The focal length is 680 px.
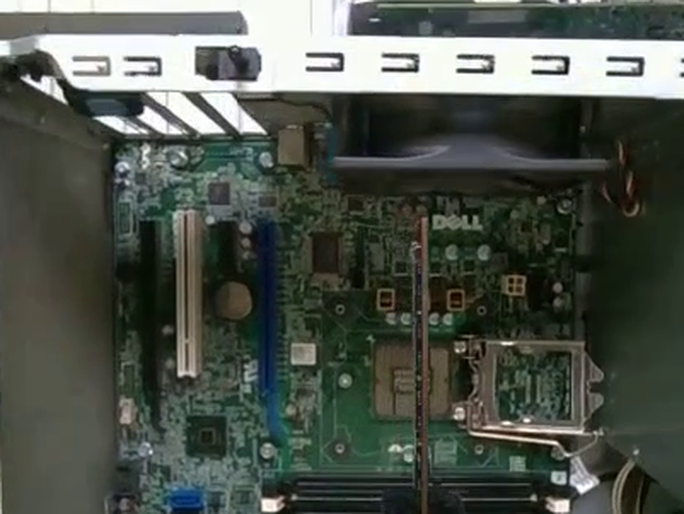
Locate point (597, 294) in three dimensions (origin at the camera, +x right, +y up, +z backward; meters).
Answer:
(0.133, -0.019, -0.343)

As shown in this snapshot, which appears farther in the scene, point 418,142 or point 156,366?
point 156,366

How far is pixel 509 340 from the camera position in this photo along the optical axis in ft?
1.118

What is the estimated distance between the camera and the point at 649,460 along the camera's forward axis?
271 millimetres

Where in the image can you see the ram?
(420, 383)

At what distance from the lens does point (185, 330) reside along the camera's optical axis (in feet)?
1.145

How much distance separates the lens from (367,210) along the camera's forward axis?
1.176 ft

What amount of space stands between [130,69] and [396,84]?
0.078 metres

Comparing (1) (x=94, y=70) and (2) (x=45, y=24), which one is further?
(2) (x=45, y=24)

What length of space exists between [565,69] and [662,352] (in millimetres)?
129

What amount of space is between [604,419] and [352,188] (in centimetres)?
16.8

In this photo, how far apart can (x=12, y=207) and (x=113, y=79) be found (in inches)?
3.90

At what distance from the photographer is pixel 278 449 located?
36.0 cm

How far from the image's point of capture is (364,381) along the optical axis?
1.173ft

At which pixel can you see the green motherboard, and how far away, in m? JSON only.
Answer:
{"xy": [340, 400], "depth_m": 0.358}

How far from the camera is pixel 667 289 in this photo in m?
0.258

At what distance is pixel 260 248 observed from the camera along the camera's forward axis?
357 mm

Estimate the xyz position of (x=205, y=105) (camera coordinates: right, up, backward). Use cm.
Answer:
(-5.7, 6.3, -29.0)

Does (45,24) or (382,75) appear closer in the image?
(382,75)
